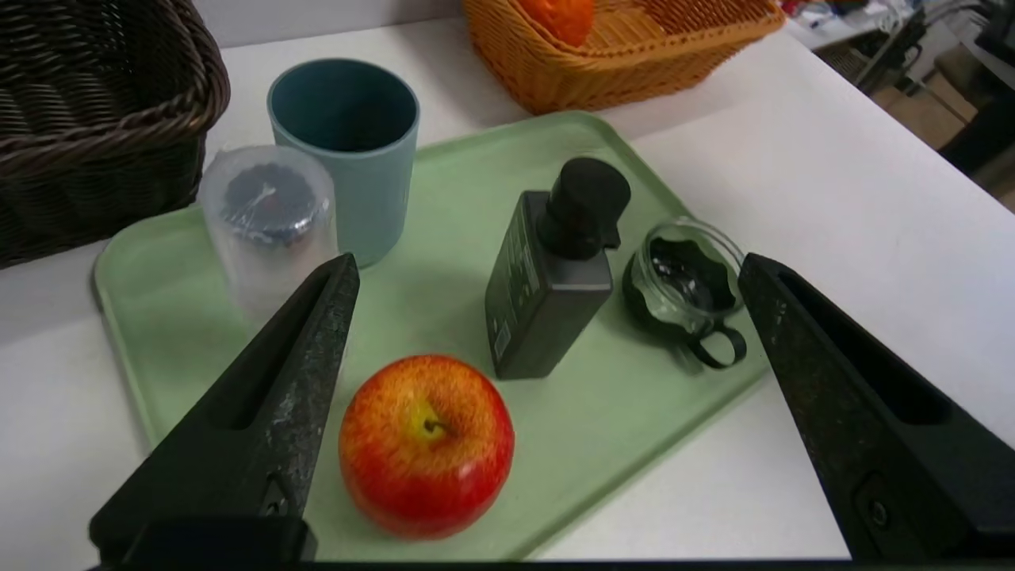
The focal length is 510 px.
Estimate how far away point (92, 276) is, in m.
0.29
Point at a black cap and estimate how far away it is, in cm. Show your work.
Pixel: (590, 197)
Opposite edges: (572, 258), (594, 159)
Span in pixels = √((594 - 572)² + (258 - 159)²) = 101 px
True span ≈ 4.5 cm
Depth = focal length · true span / span in pixels = 510 · 4.5 / 101 = 22.7 cm
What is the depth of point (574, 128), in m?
0.45
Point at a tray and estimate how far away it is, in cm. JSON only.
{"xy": [600, 417], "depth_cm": 30.8}
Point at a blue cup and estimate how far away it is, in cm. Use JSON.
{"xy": [343, 105], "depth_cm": 28.4}
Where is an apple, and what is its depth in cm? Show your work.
Pixel: (428, 433)
Opposite edges: (381, 527), (469, 366)
Span in pixels = √((469 - 381)² + (527 - 366)²) = 183 px
True span ≈ 7.6 cm
Depth = focal length · true span / span in pixels = 510 · 7.6 / 183 = 21.2 cm
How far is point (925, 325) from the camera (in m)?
0.42
